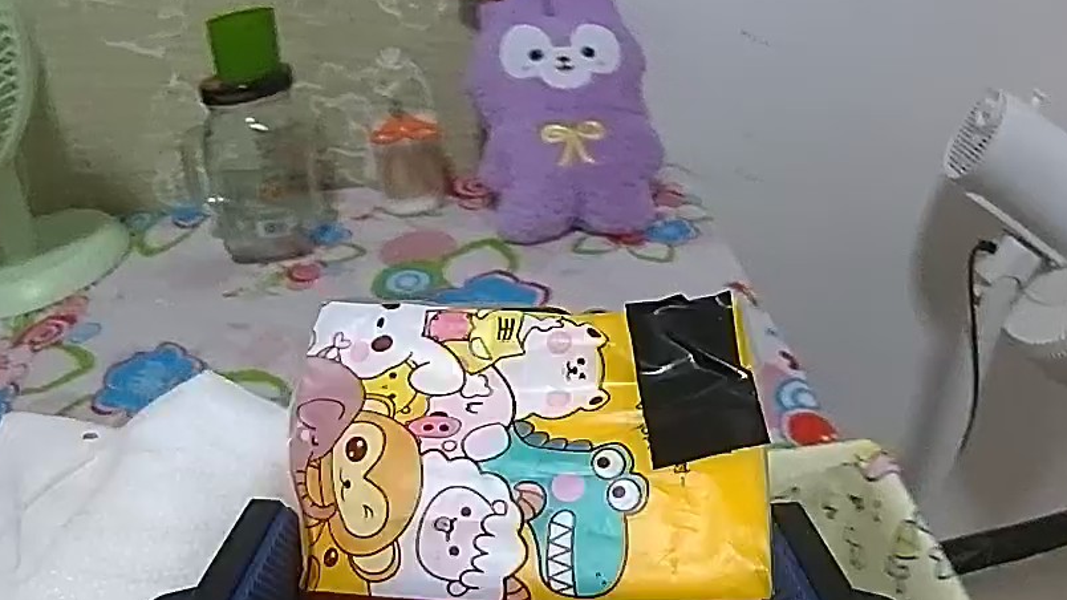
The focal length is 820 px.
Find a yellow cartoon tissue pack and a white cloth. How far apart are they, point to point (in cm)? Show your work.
Yellow cartoon tissue pack: at (490, 466), depth ≈ 11.5 cm
White cloth: at (100, 521), depth ≈ 11.1 cm
Difference across the image ≈ 6.1 cm
Depth difference = 11.5 − 11.1 = 0.4 cm
Distance = √(difference across the image² + depth difference²) = √(6.1² + 0.4²) = 6.1 cm
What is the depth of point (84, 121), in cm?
67.1
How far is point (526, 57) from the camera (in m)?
0.59
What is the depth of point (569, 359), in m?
0.12
